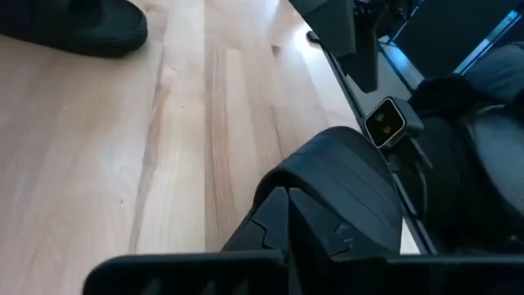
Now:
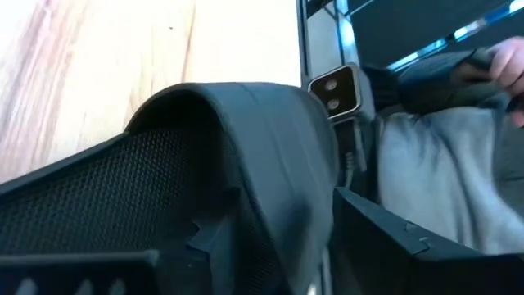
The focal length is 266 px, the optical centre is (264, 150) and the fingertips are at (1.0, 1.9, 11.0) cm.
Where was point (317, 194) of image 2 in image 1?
[380, 198]
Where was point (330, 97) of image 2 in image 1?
[382, 125]
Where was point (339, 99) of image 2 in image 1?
[389, 125]
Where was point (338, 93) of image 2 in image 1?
[387, 121]
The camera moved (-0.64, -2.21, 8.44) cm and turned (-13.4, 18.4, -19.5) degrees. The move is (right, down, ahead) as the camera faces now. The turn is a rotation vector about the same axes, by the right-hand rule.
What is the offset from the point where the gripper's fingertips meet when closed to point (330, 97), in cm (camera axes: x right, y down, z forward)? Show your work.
In image 1: (382, 125)
Lens distortion: small
Corrected for the turn = (382, 125) rotated by (13.4, -18.4, 19.5) degrees = (305, 91)
Parallax in x = 305 − 330 = -25 px
Pixels from centre = 305 − 264 = 41 px
Depth = (focal length × move right − pixels from centre × move ahead) / parallax = (266 × (-0.64) − 41 × 8.44) / (-25) = (-170.24 − 346.04) / (-25) = -516.28 / (-25) = 20.7 cm
Right of the camera = (x − centre x) × depth / focal length = (330 − 264) × 20.7 / 266 = 5.1 cm
Down from the camera = (y − centre y) × depth / focal length = (97 − 150) × 20.7 / 266 = -4.1 cm
Offset = (right, down, depth) − fingertips = (5.1, -4.1, 20.7) − (1.0, 1.9, 11.0) = (4.1, -6.0, 9.7) cm
Between the fingers? no
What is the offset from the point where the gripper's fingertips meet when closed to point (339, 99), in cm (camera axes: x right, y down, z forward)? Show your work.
In image 1: (389, 125)
Lens distortion: small, but the shift is too small to rely on once the turn is undone
Depth by eye ≈ 20.9 cm
Right of the camera = (x − centre x) × depth / focal length = (339 − 264) × 20.9 / 266 = 5.9 cm
Down from the camera = (y − centre y) × depth / focal length = (99 − 150) × 20.9 / 266 = -4.0 cm
Offset = (right, down, depth) − fingertips = (5.9, -4.0, 20.9) − (1.0, 1.9, 11.0) = (4.9, -5.9, 9.9) cm
Between the fingers? no
